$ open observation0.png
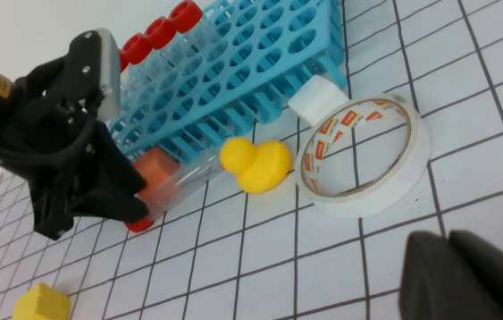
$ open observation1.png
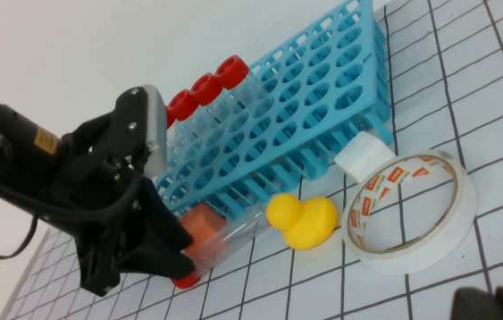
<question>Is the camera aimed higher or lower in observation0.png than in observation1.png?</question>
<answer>Lower</answer>
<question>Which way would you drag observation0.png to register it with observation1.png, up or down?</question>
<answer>Down</answer>
